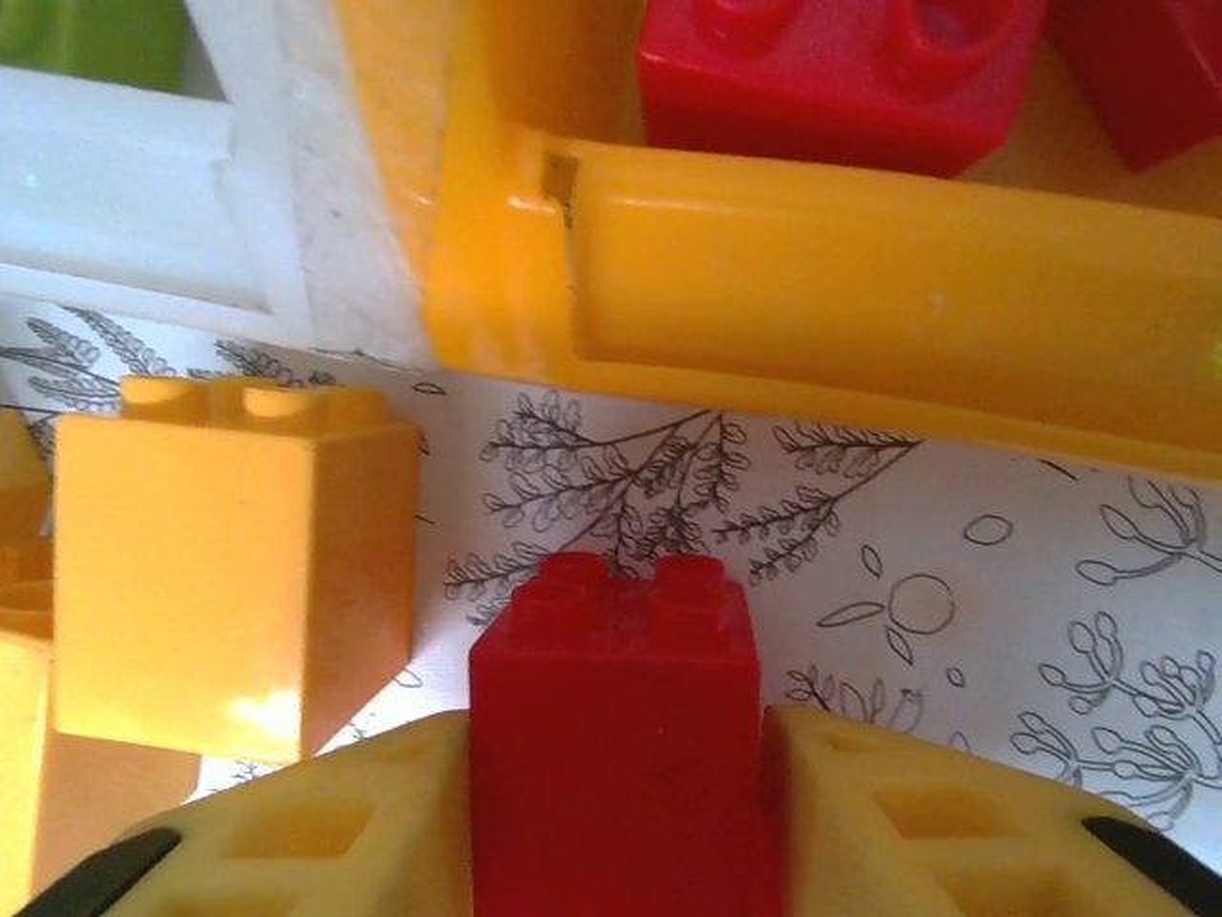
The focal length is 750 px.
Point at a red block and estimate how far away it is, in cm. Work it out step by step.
Pixel: (881, 85)
Opposite edges: (642, 87), (1022, 87)
Span in pixels = 1022 − 642 = 380 px
Physical span ≈ 3.1 cm
Depth = focal length × physical span ÷ span in pixels = 750 × 3.1 ÷ 380 = 6.1 cm
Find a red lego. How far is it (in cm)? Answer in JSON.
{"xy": [1142, 58], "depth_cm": 8.2}
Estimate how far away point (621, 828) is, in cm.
7.9
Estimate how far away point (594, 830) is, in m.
0.08
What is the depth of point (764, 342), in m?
0.07
